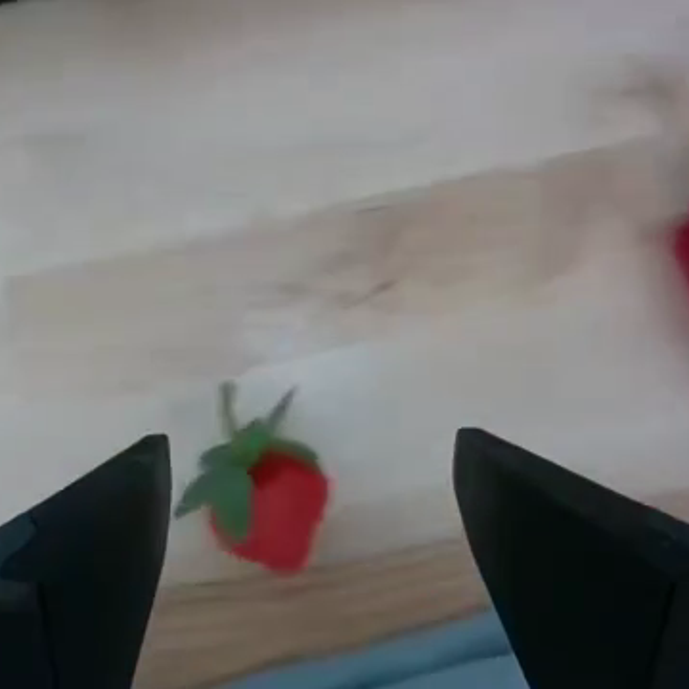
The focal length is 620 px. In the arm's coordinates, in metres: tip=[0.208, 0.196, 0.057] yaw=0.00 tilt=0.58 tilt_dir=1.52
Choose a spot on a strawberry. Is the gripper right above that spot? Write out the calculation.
Strawberry: pixel (261, 488)
Spot straight below the gripper: (290, 469)
Offset right in the picture ≈ -0.007 m
Offset up in the picture ≈ -0.005 m
Picture right, in the arm's axes = (cos(yaw), sin(yaw)) = (cos(0.00), sin(0.00)) = (1.000, 0.000)
Picture up, in the arm's axes = (-sin(yaw), cos(yaw)) = (0.000, 1.000)
Move = offset right · picture right + offset up · picture up = -0.007 · (1.000, 0.000) + (-0.005) · (0.000, 1.000) = (-0.007, -0.005) m
Target = tip + move = (0.208, 0.196) + (-0.007, -0.005) = (0.201, 0.191) m
Distance to move = √((-0.007)² + (-0.005)²) = 0.009 m
Lined up (within 0.02 m)? 0.009 < 0.02, so yes
